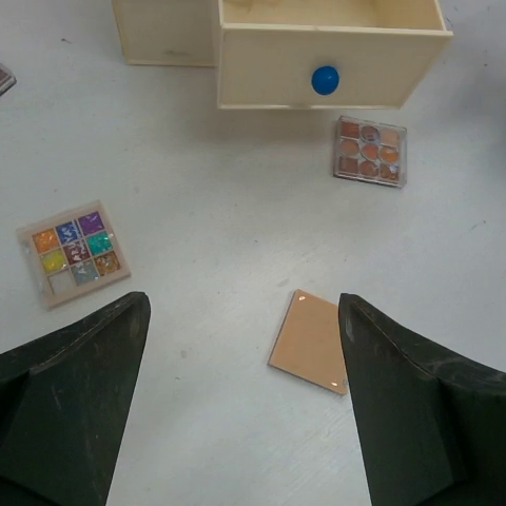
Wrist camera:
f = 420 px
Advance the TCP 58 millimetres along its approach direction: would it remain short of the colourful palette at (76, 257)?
Yes
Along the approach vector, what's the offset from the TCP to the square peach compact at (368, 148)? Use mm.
261
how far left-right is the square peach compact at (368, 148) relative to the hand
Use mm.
right 114
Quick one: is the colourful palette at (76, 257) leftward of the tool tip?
Yes
